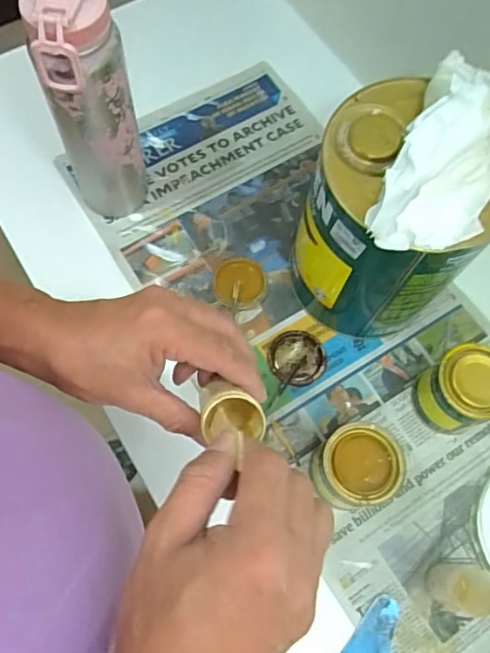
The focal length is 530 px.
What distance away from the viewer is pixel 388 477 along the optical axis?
1.519 ft

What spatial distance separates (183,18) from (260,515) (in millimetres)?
726

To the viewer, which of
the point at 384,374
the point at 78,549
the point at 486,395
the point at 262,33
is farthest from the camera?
the point at 262,33

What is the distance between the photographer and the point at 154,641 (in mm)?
223

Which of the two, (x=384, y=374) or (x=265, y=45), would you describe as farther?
(x=265, y=45)

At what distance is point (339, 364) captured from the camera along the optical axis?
1.878 ft

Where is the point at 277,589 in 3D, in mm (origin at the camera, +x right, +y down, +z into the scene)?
(14, 114, 229)

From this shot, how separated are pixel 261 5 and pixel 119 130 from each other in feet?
1.184

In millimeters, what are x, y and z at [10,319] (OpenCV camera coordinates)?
(-147, -4, 330)

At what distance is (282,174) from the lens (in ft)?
2.153

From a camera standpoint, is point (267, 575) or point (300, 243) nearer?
point (267, 575)

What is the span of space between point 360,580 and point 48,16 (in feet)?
1.776

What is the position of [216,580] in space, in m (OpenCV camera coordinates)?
(-0.012, 0.109, 0.226)

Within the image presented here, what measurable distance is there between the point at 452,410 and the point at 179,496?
324mm

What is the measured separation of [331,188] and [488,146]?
122 mm

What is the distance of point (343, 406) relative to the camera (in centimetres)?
55.7

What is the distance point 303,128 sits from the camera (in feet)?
2.220

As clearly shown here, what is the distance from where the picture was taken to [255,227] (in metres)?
0.630

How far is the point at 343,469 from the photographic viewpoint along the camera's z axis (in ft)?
1.549

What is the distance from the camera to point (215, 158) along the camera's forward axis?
2.179ft

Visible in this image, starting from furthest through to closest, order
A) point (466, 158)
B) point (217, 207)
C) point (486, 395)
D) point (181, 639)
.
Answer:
point (217, 207), point (486, 395), point (466, 158), point (181, 639)

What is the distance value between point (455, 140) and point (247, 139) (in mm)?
361

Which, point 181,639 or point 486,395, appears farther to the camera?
point 486,395
